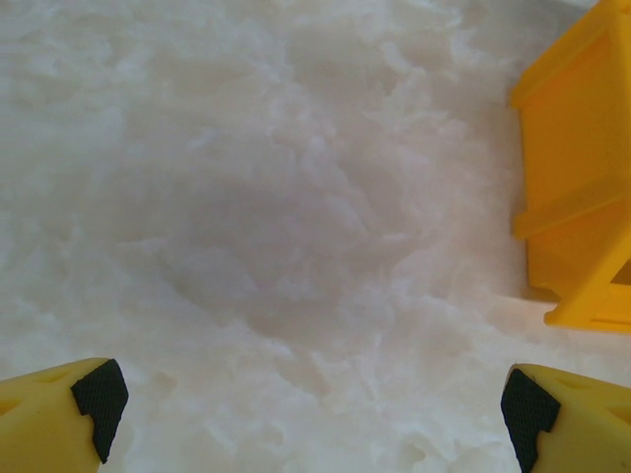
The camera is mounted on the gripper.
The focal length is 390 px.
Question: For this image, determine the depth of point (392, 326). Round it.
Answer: That's 20 cm.

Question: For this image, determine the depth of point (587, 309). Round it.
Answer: That's 18 cm.

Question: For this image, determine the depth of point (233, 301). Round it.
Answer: That's 19 cm.

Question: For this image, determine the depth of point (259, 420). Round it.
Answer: That's 18 cm.

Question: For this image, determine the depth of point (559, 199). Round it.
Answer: That's 20 cm.

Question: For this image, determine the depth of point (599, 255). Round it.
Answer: That's 17 cm.

